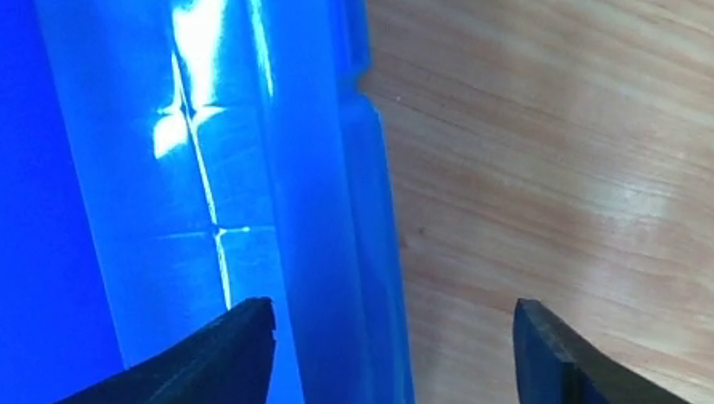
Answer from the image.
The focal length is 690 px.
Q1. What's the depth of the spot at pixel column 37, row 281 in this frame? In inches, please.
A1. About 7.4 in from the camera.

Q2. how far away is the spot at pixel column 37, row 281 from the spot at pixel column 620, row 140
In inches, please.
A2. Roughly 6.2 in in a straight line.

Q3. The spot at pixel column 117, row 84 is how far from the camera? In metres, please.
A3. Roughly 0.191 m.

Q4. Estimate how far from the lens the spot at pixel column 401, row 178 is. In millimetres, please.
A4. Around 189 mm.

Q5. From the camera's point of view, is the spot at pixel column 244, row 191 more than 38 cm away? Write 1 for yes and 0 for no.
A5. 0

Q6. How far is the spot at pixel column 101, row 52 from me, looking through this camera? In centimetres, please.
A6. Maybe 18.9 cm.

